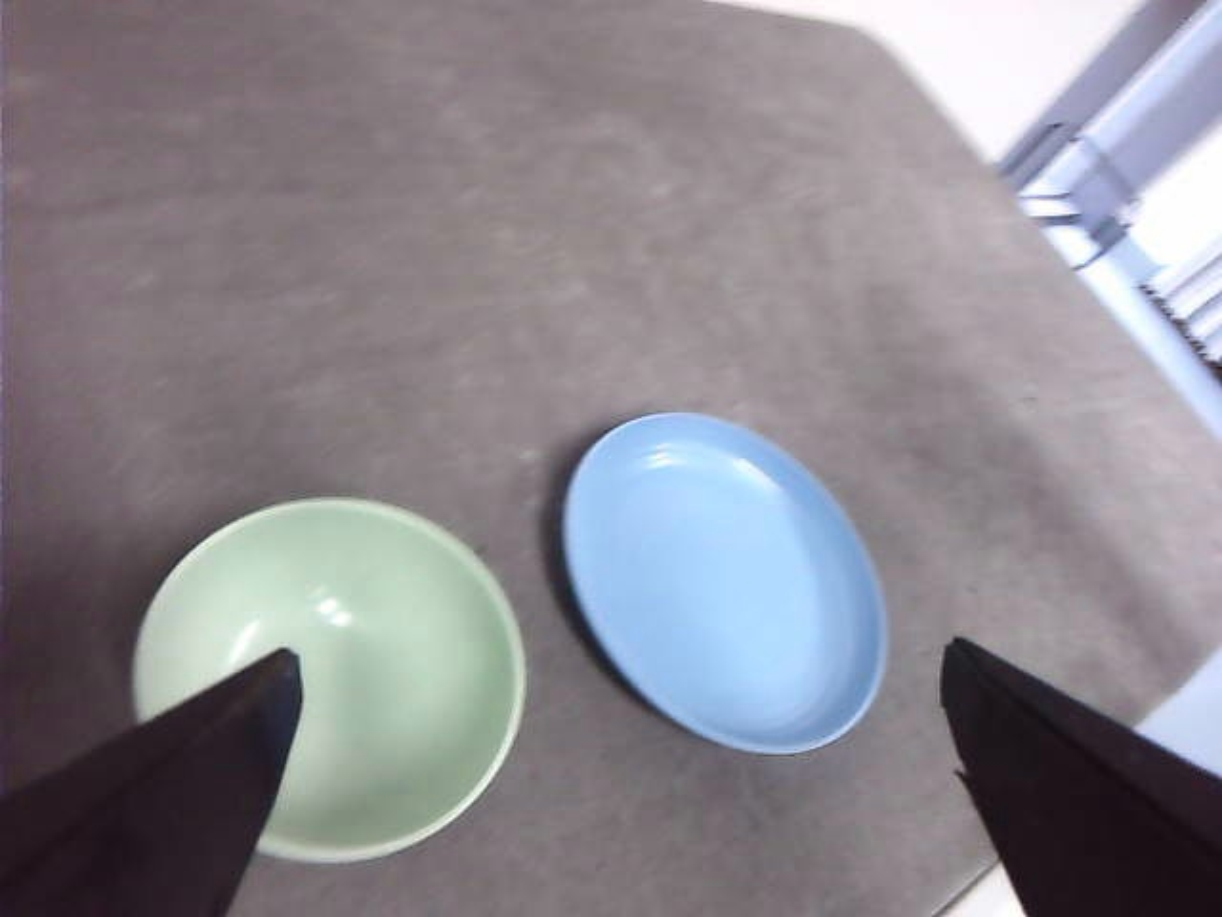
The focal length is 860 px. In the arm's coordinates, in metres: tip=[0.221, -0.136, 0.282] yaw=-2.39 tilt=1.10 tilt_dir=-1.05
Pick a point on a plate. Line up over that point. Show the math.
Plate: pixel (728, 579)
Going straight down, the gripper lands: below the image
Error right in the image ≈ 0.176 m
Error up in the image ≈ 0.207 m
Image right, in the arm's axes = (cos(yaw), sin(yaw)) = (cos(-2.39), sin(-2.39)) = (-0.731, -0.683)
Image up, in the arm's axes = (-sin(yaw), cos(yaw)) = (0.683, -0.731)
Move = error right × image right + error up × image up = 0.176 × (-0.731, -0.683) + 0.207 × (0.683, -0.731) = (0.013, -0.272) m
Goal = tip + move = (0.221, -0.136) + (0.013, -0.272) = (0.234, -0.408) m
Length of the move = √(0.013² + (-0.272)²) = 0.272 m
Lined up to begin with (within 0.02 m)? 0.272 ≥ 0.02, so no
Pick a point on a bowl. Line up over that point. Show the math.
Bowl: pixel (329, 673)
Going straight down, the gripper lands: below the image
Error right in the image ≈ -0.024 m
Error up in the image ≈ 0.110 m
Image right, in the arm's axes = (cos(yaw), sin(yaw)) = (cos(-2.39), sin(-2.39)) = (-0.731, -0.683)
Image up, in the arm's axes = (-sin(yaw), cos(yaw)) = (0.683, -0.731)
Move = error right × image right + error up × image up = -0.024 × (-0.731, -0.683) + 0.110 × (0.683, -0.731) = (0.093, -0.064) m
Goal = tip + move = (0.221, -0.136) + (0.093, -0.064) = (0.314, -0.200) m
Length of the move = √(0.093² + (-0.064)²) = 0.113 m
Lined up to begin with (within 0.02 m)? 0.113 ≥ 0.02, so no
